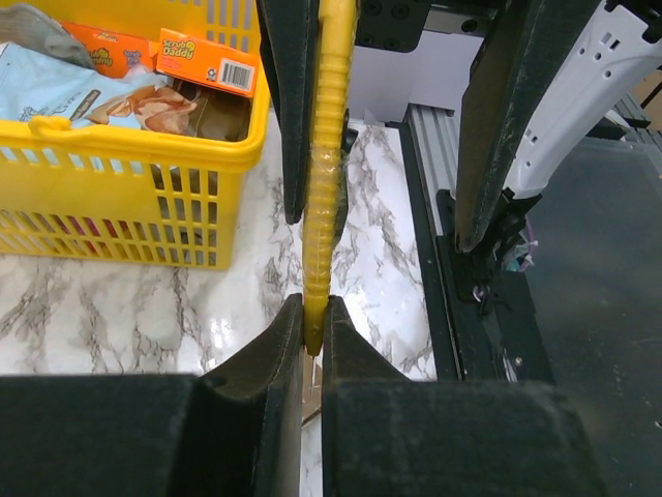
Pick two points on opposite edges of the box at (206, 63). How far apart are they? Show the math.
True size ≈ 4.4 cm
Endpoints: (201, 84), (213, 42)
Apparent size = √((213 - 201)² + (84 - 42)²) = 44 px
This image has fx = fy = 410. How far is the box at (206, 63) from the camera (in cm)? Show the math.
Distance = focal length × true size / apparent size = 410 × 4.4 / 44 = 41.0 cm
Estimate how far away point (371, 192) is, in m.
0.640
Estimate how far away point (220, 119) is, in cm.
44.0
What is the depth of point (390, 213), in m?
0.622
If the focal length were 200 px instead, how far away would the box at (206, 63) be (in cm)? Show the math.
Distance = focal length × true size / apparent size = 200 × 4.4 / 44 = 20.0 cm
